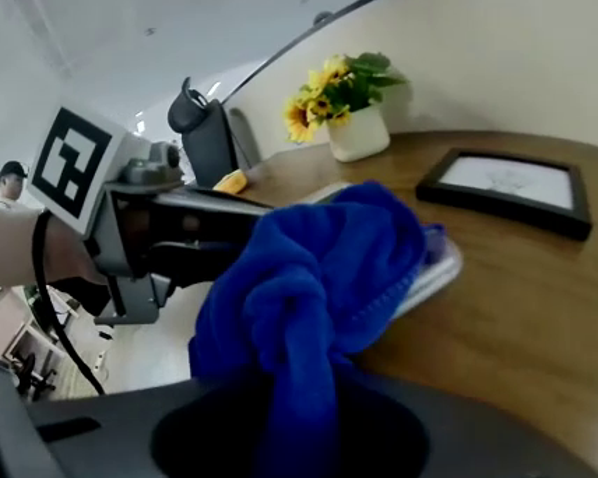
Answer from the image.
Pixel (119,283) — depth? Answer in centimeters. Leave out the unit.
12.4

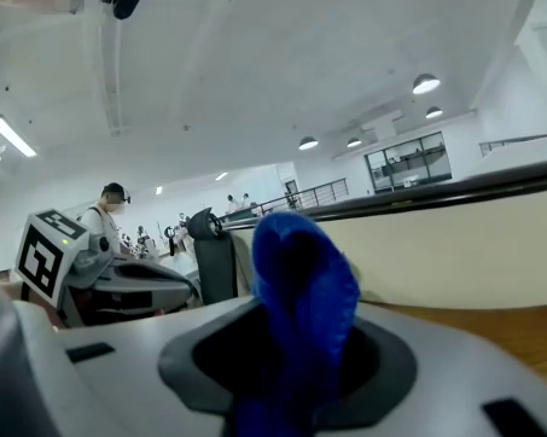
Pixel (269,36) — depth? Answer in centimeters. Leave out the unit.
199.5

